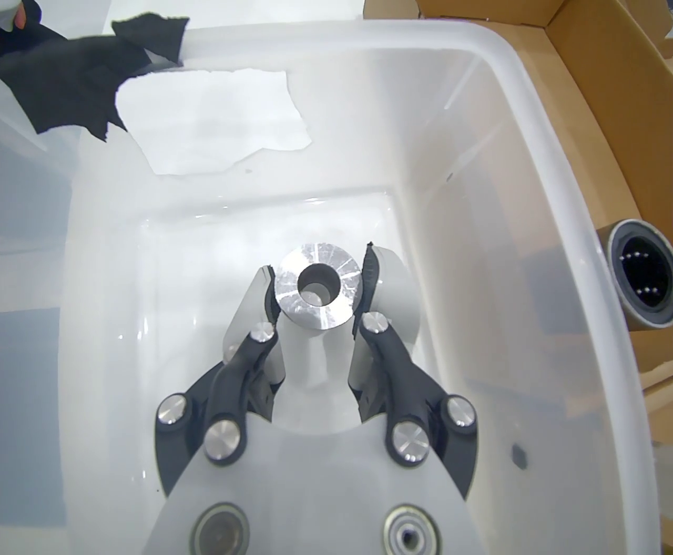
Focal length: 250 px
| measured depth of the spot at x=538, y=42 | 8.9 inches. |
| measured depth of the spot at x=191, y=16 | 8.2 inches. |
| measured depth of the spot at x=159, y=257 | 6.1 inches. |
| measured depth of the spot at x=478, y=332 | 4.5 inches. |
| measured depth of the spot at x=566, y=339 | 2.8 inches. |
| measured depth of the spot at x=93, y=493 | 4.7 inches. |
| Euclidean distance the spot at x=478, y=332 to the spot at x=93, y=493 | 8.7 inches. |
